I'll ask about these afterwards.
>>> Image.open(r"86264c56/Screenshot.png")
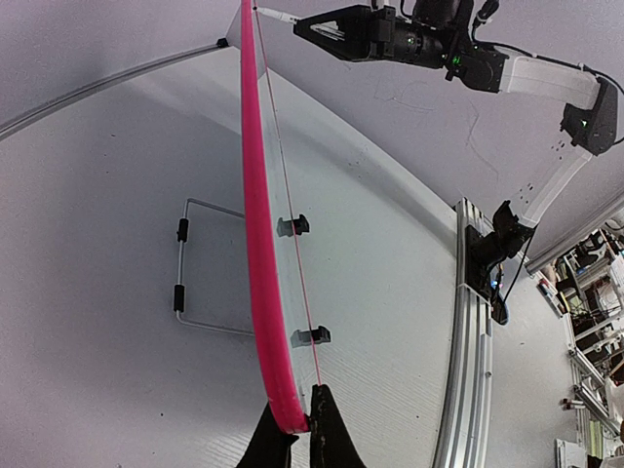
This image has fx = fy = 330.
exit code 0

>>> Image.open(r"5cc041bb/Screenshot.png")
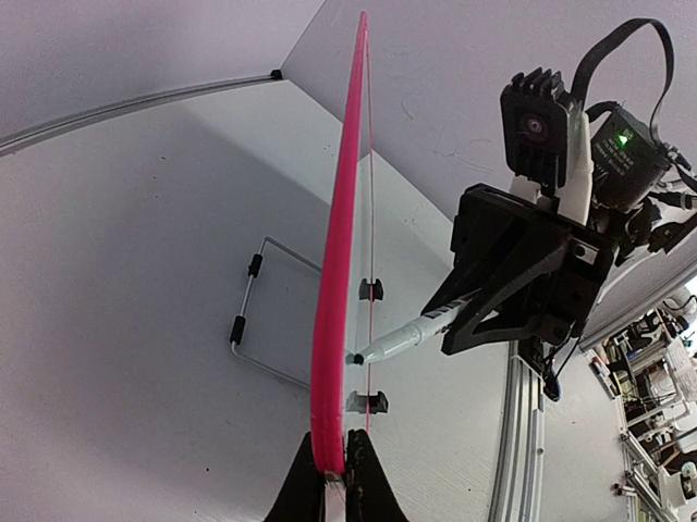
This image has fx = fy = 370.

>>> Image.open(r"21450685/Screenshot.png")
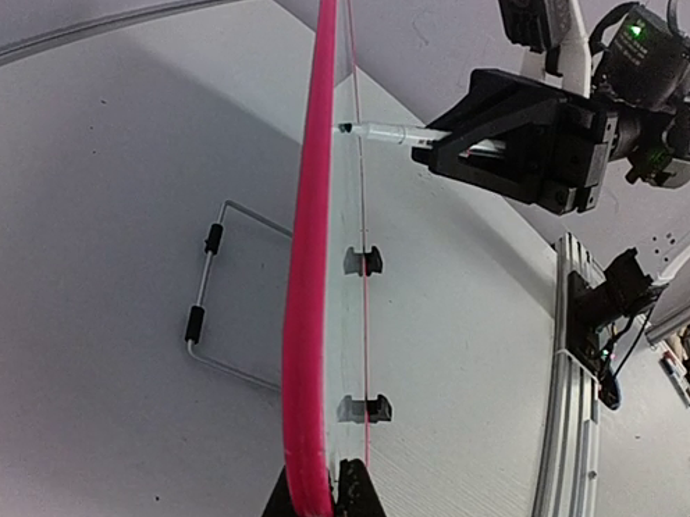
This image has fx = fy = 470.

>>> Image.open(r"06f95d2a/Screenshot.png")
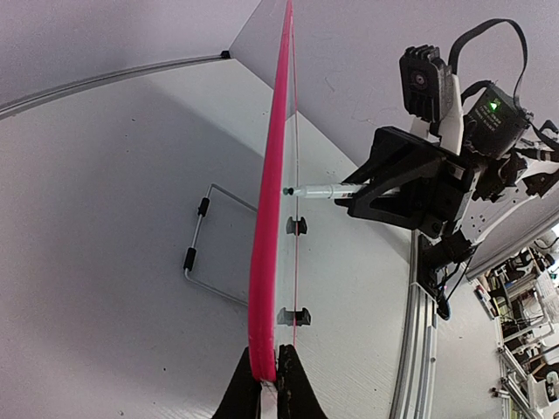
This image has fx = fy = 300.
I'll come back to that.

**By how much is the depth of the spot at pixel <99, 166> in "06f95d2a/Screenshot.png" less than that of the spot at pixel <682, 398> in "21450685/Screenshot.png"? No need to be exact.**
48 centimeters

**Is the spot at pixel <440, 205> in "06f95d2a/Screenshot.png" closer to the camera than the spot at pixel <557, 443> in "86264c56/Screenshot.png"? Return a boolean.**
true

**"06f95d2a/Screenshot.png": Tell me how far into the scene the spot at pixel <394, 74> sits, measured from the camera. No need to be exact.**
~68 centimeters

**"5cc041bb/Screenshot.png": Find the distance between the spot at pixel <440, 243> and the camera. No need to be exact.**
~70 centimeters

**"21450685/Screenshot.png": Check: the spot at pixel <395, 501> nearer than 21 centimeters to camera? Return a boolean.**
false

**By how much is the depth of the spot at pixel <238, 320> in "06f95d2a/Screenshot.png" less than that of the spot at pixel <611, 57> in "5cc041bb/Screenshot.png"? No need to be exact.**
20 centimeters

